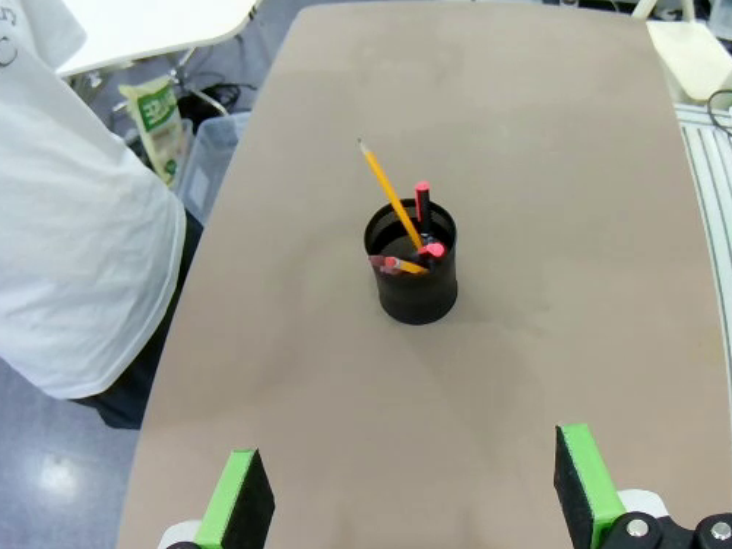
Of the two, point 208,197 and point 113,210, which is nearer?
point 113,210

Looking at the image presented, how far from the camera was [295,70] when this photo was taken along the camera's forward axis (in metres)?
0.77

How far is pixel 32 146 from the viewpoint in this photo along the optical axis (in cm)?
49.9

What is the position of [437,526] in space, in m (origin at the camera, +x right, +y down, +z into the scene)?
(0.061, 0.221, 0.426)

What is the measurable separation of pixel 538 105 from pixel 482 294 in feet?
0.98

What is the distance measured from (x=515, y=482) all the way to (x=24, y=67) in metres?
0.67

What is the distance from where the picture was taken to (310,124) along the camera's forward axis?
70.2cm

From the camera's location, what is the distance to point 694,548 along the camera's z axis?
0.260ft

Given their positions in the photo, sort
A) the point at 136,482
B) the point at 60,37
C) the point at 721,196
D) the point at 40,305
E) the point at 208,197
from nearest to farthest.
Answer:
the point at 136,482, the point at 40,305, the point at 60,37, the point at 721,196, the point at 208,197

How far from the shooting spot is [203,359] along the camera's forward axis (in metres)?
0.55

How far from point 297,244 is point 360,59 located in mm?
342

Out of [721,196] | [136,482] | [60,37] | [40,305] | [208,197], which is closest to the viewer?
[136,482]

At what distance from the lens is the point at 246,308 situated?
22.45 inches

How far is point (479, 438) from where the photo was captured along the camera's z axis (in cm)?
46.0

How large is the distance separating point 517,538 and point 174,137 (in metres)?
1.80

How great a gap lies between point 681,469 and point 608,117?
457 millimetres

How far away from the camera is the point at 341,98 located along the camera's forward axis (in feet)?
2.37

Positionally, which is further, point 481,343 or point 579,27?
point 579,27

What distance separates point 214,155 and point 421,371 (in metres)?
1.71

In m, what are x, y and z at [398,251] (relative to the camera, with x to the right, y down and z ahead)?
(0.031, -0.022, 0.511)

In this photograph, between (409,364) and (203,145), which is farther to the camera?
(203,145)

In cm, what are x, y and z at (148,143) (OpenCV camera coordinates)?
(-78.7, -47.5, 176.8)

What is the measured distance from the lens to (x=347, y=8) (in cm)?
85.1
